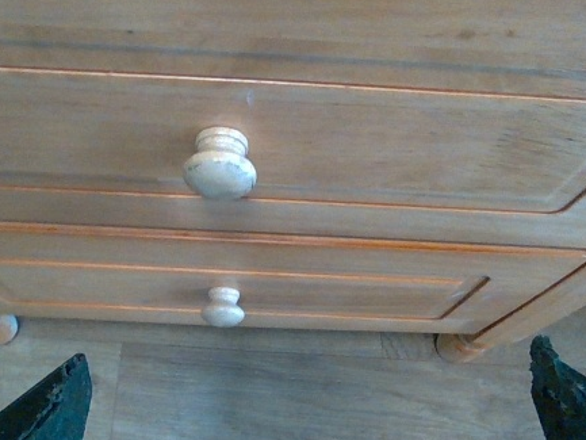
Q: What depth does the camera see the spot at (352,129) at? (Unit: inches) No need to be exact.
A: 7 in
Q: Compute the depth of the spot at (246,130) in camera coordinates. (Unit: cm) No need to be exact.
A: 18 cm
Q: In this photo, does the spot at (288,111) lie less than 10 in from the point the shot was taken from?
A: Yes
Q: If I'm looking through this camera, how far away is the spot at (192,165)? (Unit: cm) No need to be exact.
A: 17 cm
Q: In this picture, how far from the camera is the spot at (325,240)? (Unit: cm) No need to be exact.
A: 26 cm
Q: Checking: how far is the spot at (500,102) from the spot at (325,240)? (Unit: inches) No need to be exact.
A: 4 in
